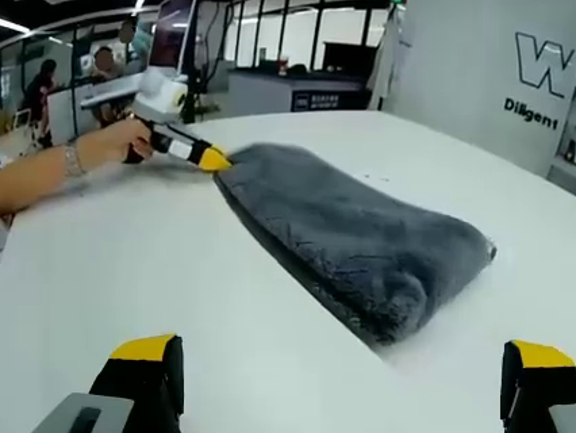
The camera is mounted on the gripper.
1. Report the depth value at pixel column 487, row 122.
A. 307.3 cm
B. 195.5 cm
B. 195.5 cm
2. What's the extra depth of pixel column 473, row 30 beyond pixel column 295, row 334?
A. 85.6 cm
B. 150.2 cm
B. 150.2 cm
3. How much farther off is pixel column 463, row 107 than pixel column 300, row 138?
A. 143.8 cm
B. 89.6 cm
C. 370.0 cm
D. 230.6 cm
A. 143.8 cm
